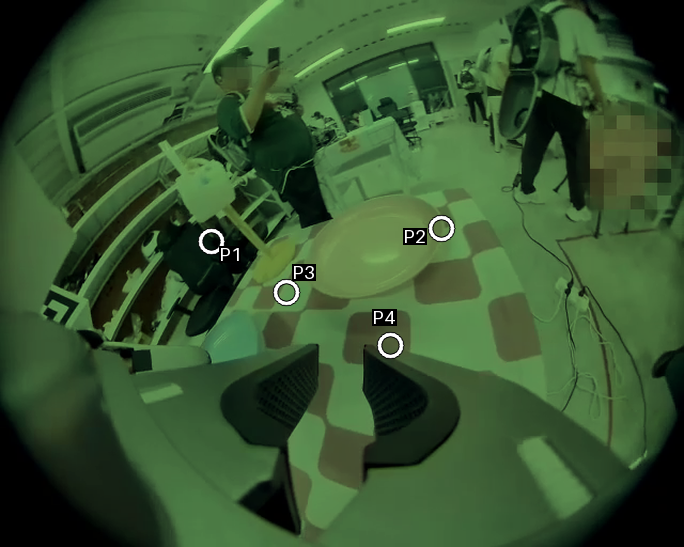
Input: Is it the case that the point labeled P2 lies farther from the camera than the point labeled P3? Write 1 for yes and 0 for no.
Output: 0
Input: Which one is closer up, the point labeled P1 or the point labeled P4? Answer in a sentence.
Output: Measured from the camera, the closer of the point labeled P1 and the point labeled P4 is the point labeled P4.
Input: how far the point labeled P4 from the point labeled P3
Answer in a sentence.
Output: The point labeled P4 and the point labeled P3 sit about 237 mm from each other.
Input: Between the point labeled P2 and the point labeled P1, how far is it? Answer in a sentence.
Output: The point labeled P1 and the point labeled P2 sit about 1781 mm from each other.
